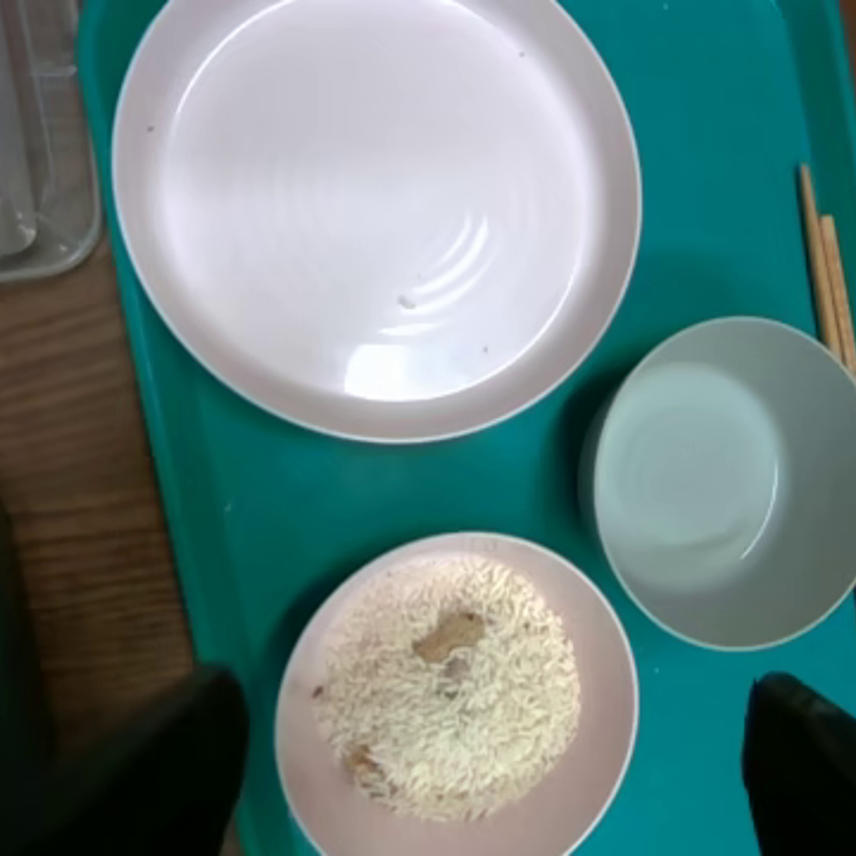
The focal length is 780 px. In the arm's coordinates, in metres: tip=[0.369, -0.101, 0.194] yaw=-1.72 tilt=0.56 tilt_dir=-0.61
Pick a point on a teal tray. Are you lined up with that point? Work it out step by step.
Teal tray: at (293, 502)
Spot straight below the gripper: (354, 542)
Gap right in the image: about -0.021 m
Gap up in the image: about 0.015 m
Image right, in the arm's axes = (cos(yaw), sin(yaw)) = (cos(-1.72), sin(-1.72)) = (-0.149, -0.989)
Image up, in the arm's axes = (-sin(yaw), cos(yaw)) = (0.989, -0.149)
Move = gap right * image right + gap up * image up = -0.021 * (-0.149, -0.989) + 0.015 * (0.989, -0.149) = (0.018, 0.019) m
Target = tip + move = (0.369, -0.101) + (0.018, 0.019) = (0.387, -0.082) m
Distance to move = sqrt(0.018^2 + 0.019^2) = 0.026 m
Lined up (within 0.02 m)? 0.026 >= 0.02, so no
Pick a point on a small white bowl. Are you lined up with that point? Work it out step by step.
Small white bowl: at (731, 462)
Spot straight below the gripper: (354, 542)
Gap right in the image: about 0.155 m
Gap up in the image: about 0.030 m
Image right, in the arm's axes = (cos(yaw), sin(yaw)) = (cos(-1.72), sin(-1.72)) = (-0.149, -0.989)
Image up, in the arm's axes = (-sin(yaw), cos(yaw)) = (0.989, -0.149)
Move = gap right * image right + gap up * image up = 0.155 * (-0.149, -0.989) + 0.030 * (0.989, -0.149) = (0.007, -0.158) m
Target = tip + move = (0.369, -0.101) + (0.007, -0.158) = (0.376, -0.259) m
Distance to move = sqrt(0.007^2 + (-0.158)^2) = 0.158 m
Lined up (within 0.02 m)? 0.158 >= 0.02, so no
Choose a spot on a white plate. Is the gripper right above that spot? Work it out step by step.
White plate: at (379, 165)
Spot straight below the gripper: (354, 542)
Gap right in the image: about 0.006 m
Gap up in the image: about 0.140 m
Image right, in the arm's axes = (cos(yaw), sin(yaw)) = (cos(-1.72), sin(-1.72)) = (-0.149, -0.989)
Image up, in the arm's axes = (-sin(yaw), cos(yaw)) = (0.989, -0.149)
Move = gap right * image right + gap up * image up = 0.006 * (-0.149, -0.989) + 0.140 * (0.989, -0.149) = (0.138, -0.027) m
Target = tip + move = (0.369, -0.101) + (0.138, -0.027) = (0.507, -0.128) m
Distance to move = sqrt(0.138^2 + (-0.027)^2) = 0.141 m
Lined up (within 0.02 m)? 0.141 >= 0.02, so no
